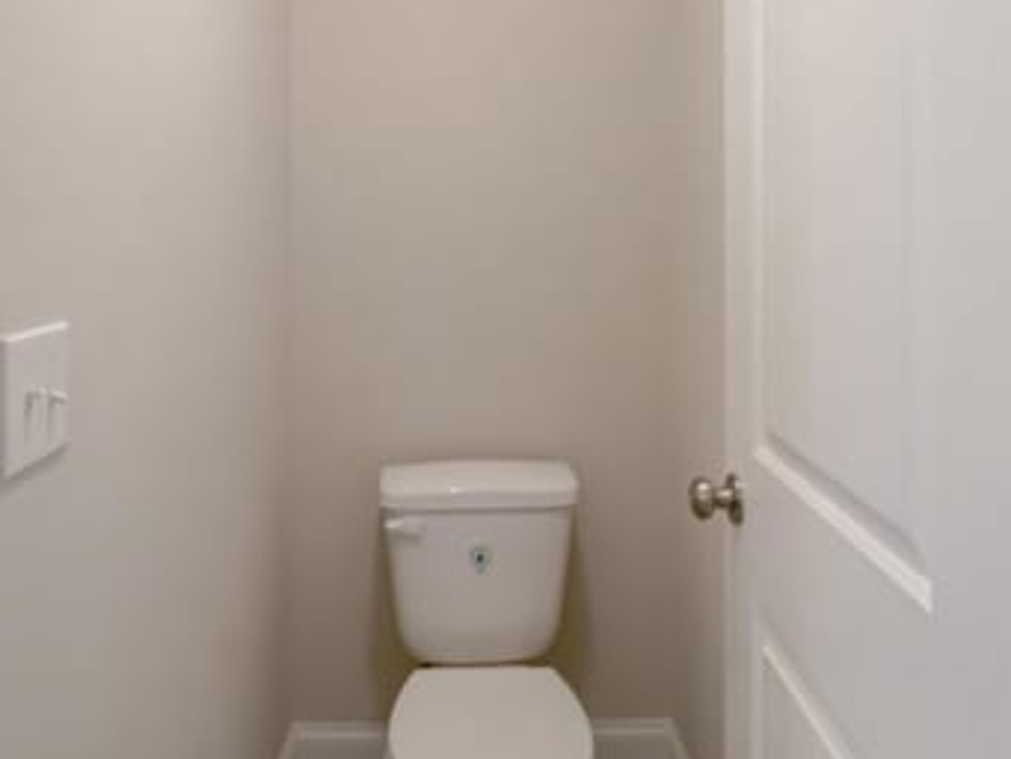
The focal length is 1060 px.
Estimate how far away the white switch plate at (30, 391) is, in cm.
93.7
